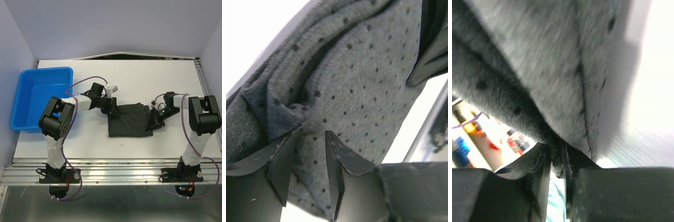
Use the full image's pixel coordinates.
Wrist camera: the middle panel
the skirt at <351, 78> depth (from camera): 6.1 inches
hand lateral shift for the skirt at <351, 78>: 1.4 inches to the right
